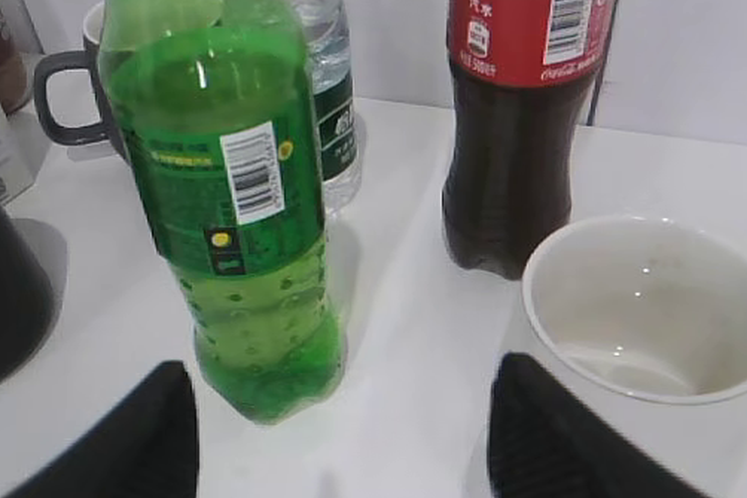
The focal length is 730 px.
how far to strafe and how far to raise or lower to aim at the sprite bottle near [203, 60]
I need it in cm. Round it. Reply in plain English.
Lining the jaws up with the sprite bottle requires a translation of 4 cm to the left and 4 cm up.
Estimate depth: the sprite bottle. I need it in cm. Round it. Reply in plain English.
The estimated depth of the sprite bottle from the camera is 19 cm.
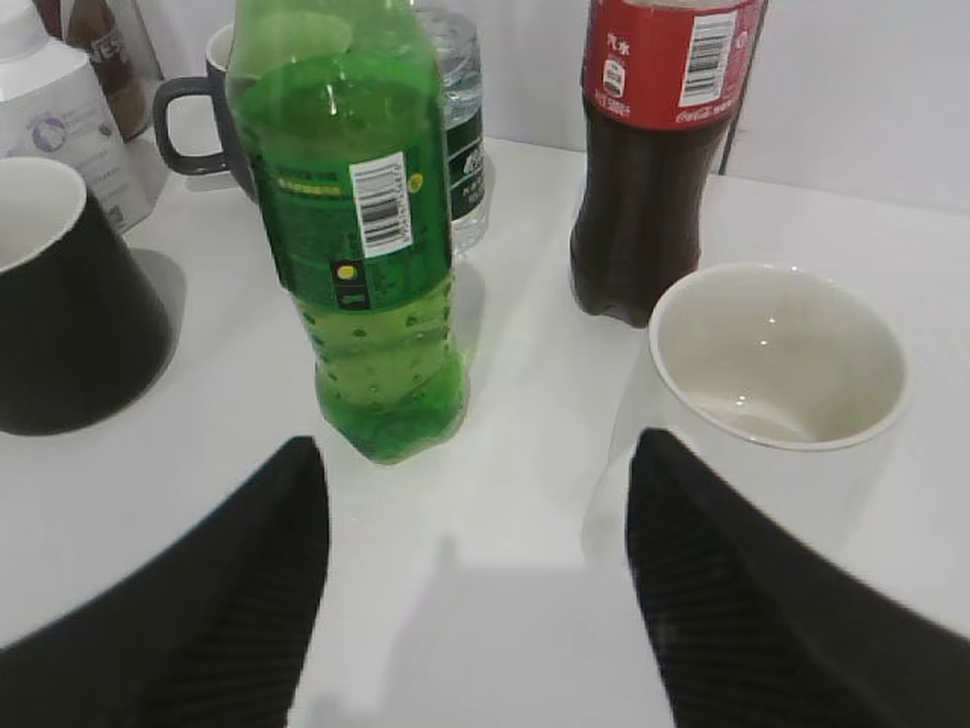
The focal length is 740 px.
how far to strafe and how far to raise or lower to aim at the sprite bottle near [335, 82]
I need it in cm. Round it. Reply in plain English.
Lining the jaws up with the sprite bottle requires a translation of 3 cm to the left and 5 cm up.
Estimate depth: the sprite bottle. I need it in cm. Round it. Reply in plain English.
The estimated depth of the sprite bottle from the camera is 19 cm.
